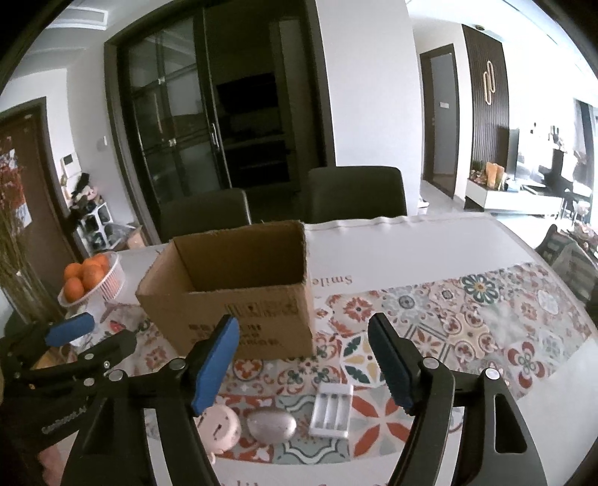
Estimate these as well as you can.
| pixel (321, 144)/pixel (454, 148) closer to camera | Pixel (321, 144) |
| line length pixel (282, 128) to pixel (321, 144) | 30cm |
| pixel (175, 173) depth from viewpoint | 144cm |
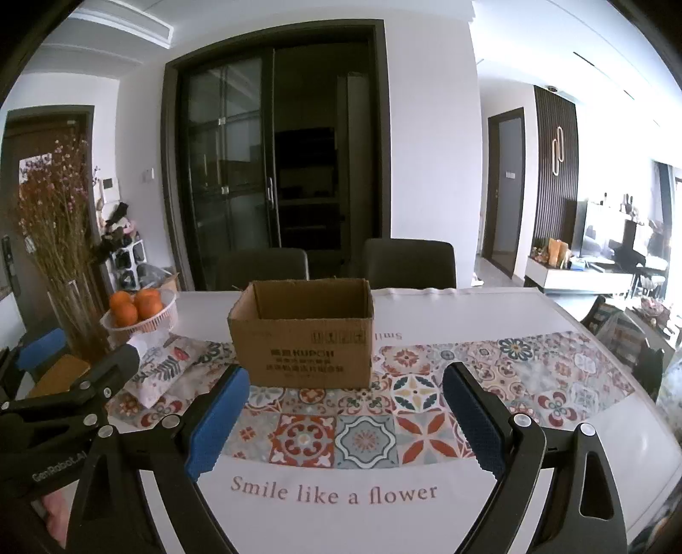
| pixel (380, 213)/pixel (290, 425) closer to camera | Pixel (290, 425) |
| line length pixel (224, 154) to pixel (380, 213) | 113cm |
| pixel (194, 201) depth from viewpoint | 159cm |
